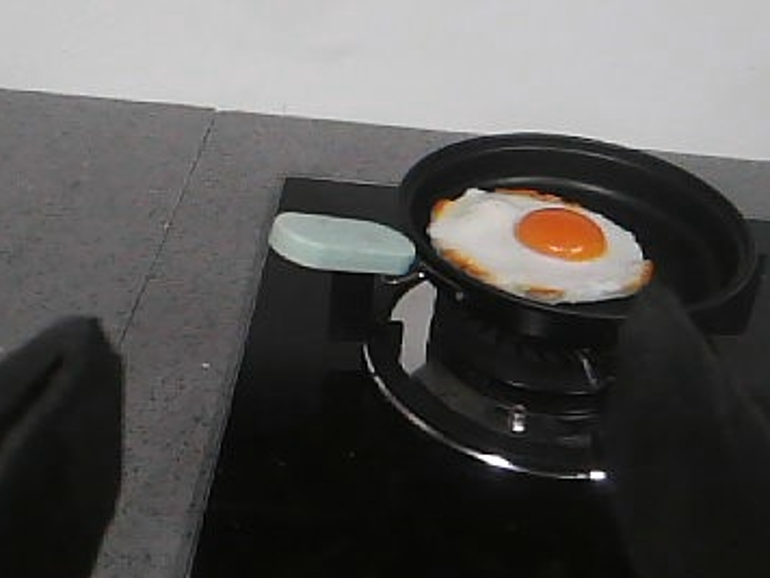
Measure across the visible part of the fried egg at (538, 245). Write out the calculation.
Physical size ≈ 10.5 cm
Edges: (433, 215), (647, 277)
Size in pixels = √((647 - 433)² + (277 - 215)²) = 223 px
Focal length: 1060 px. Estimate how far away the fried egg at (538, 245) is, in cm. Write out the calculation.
Distance from the camera = focal length · physical size / size in pixels = 1060 · 10.5 / 223 = 49.9 cm
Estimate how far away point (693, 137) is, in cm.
78.5
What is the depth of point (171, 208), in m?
0.645
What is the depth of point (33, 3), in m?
0.742
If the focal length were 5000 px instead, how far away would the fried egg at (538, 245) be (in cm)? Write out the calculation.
Distance from the camera = focal length · physical size / size in pixels = 5000 · 10.5 / 223 = 235.4 cm
